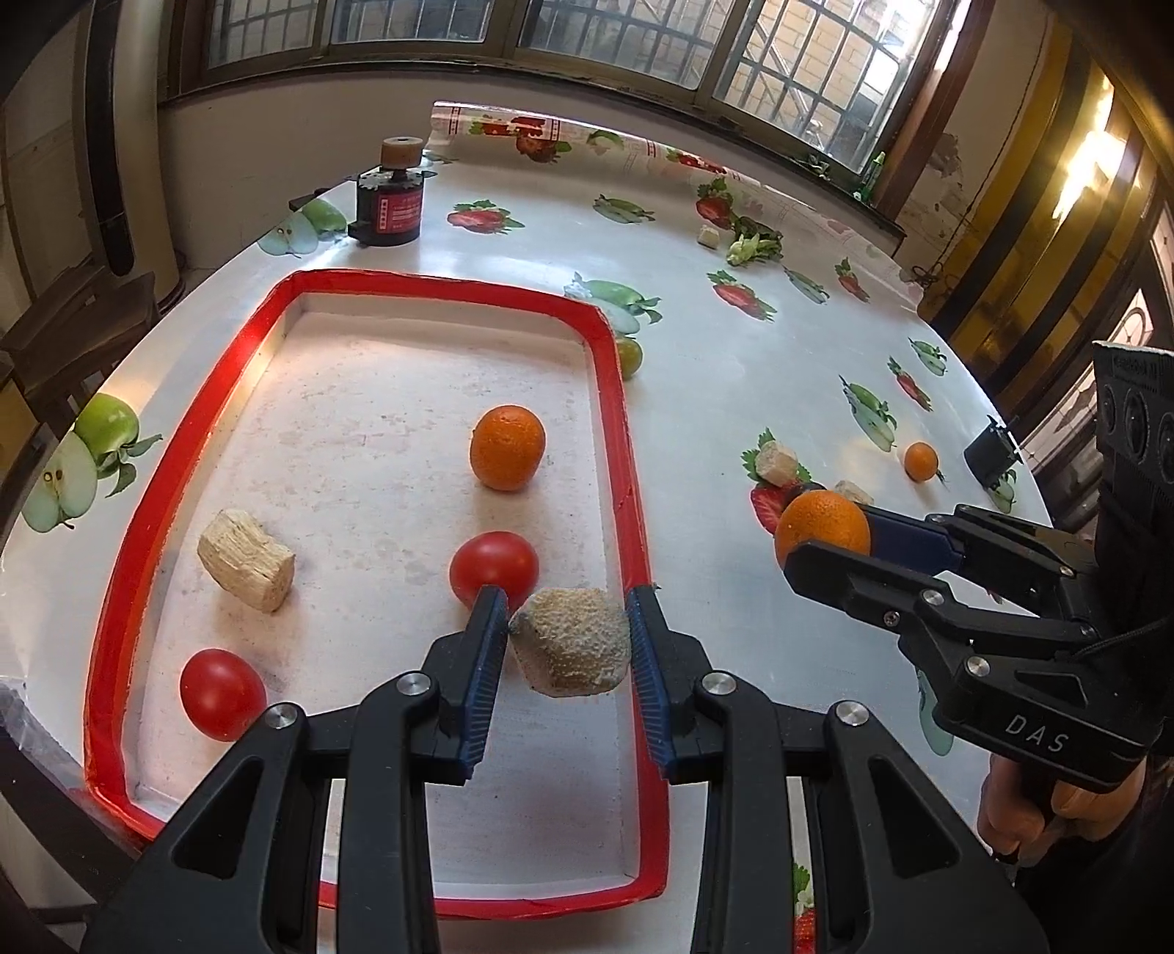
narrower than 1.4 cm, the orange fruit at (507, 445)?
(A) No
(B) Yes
(A) No
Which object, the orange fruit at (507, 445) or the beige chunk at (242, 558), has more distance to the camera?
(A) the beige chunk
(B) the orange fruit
(B) the orange fruit
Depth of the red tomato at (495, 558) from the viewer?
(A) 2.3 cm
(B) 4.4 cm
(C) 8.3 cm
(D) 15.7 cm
(D) 15.7 cm
